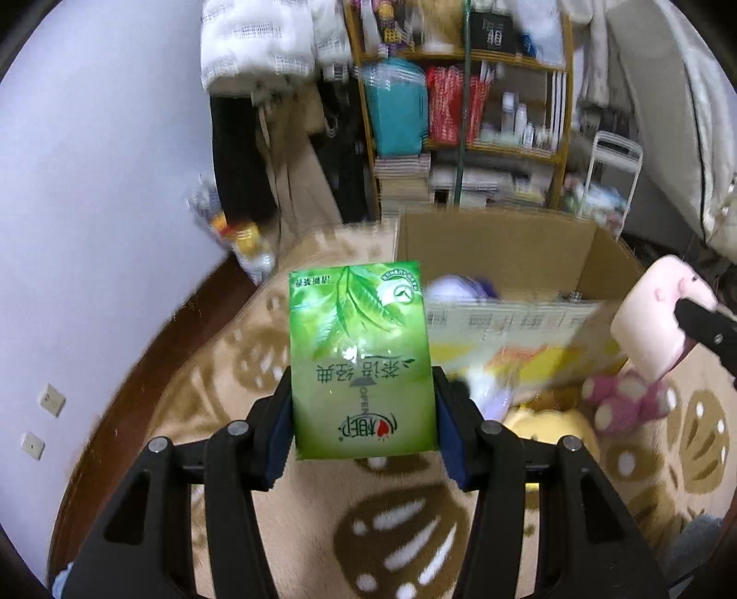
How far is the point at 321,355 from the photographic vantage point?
9.9 cm

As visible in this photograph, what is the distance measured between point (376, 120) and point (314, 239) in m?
0.573

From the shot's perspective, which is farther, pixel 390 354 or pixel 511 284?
pixel 511 284

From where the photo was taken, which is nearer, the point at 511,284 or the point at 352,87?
the point at 511,284

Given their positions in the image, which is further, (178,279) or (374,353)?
(178,279)

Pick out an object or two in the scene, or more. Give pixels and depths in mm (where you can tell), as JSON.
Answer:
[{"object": "open cardboard box", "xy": [516, 258], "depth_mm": 311}, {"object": "pink paw plush", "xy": [627, 406]}, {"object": "green tissue pack", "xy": [362, 360], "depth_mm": 98}, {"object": "pale wall", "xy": [92, 184]}]

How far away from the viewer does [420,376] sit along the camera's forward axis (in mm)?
96

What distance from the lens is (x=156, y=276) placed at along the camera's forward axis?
33.35 inches

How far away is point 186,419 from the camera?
264 mm

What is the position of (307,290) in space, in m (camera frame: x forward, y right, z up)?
(0.106, -0.022, 0.004)

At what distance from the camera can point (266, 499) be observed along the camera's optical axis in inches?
7.53

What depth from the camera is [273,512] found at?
0.183m

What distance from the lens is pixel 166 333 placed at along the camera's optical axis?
0.913m

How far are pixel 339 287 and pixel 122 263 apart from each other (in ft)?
3.326

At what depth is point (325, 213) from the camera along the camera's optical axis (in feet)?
3.414

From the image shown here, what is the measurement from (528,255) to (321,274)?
29.7 centimetres

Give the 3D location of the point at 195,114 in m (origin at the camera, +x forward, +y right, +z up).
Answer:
(0.769, -0.646, 0.713)

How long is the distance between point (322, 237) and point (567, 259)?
1.304ft
